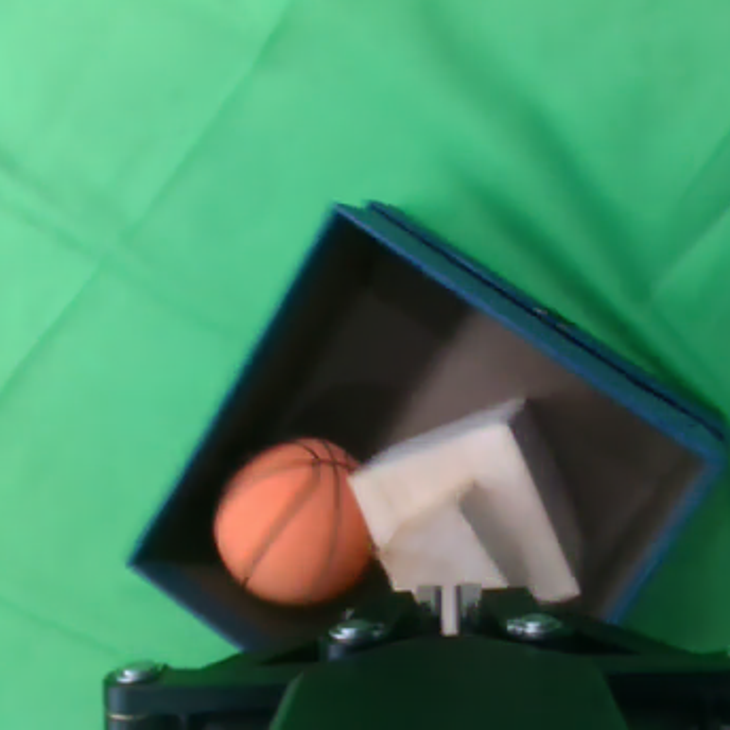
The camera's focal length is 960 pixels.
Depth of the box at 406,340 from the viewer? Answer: 37.7 cm
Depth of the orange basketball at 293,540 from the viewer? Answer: 32.9 cm
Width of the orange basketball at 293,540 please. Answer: 5.1 cm
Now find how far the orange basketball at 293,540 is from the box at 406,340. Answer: 9.1 cm
